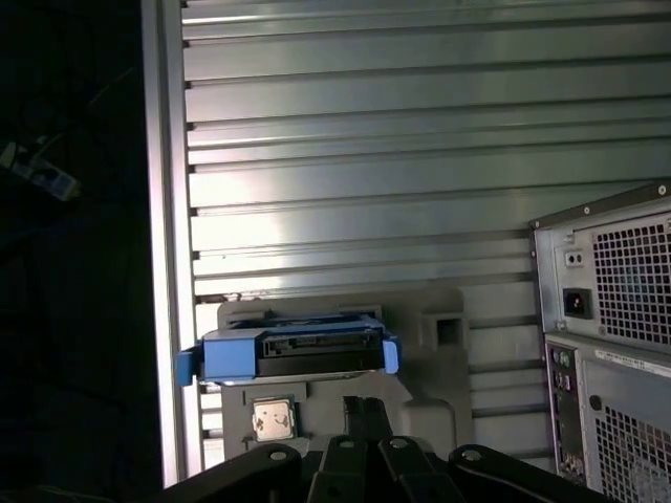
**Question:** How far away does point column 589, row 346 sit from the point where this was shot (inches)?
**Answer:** 11.8 in

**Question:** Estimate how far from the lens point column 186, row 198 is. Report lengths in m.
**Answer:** 0.374 m

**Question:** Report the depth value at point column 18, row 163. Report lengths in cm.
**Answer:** 117.1 cm

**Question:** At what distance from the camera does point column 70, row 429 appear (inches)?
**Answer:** 44.9 in

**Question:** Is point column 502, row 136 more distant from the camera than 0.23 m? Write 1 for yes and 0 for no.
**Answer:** 1

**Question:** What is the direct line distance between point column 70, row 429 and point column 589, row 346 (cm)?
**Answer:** 131.6 cm

